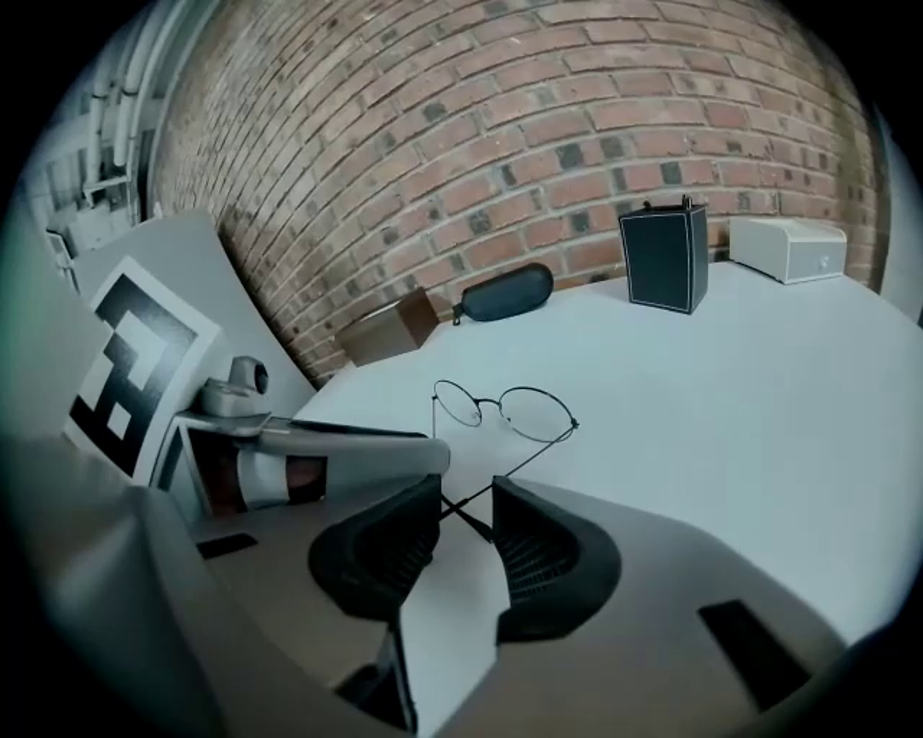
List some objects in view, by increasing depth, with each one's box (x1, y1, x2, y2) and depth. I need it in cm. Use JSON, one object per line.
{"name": "black eyeglasses case", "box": [453, 262, 554, 326], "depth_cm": 32.6}
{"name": "brown box", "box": [336, 288, 438, 366], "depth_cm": 39.5}

